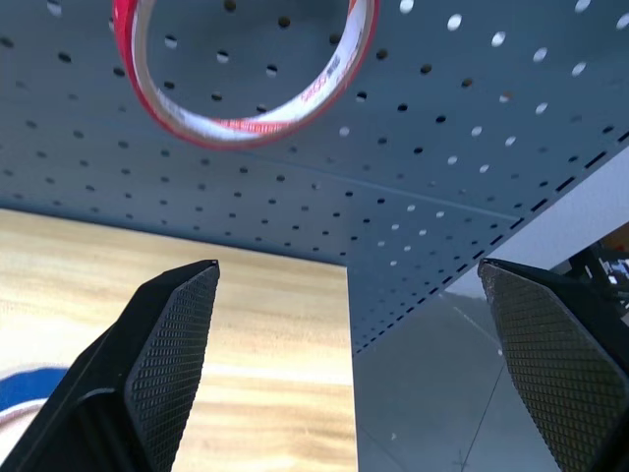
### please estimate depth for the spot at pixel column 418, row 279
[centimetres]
39.6cm

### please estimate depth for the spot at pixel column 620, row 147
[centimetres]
23.7cm

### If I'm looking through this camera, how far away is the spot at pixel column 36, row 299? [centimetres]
25.2cm

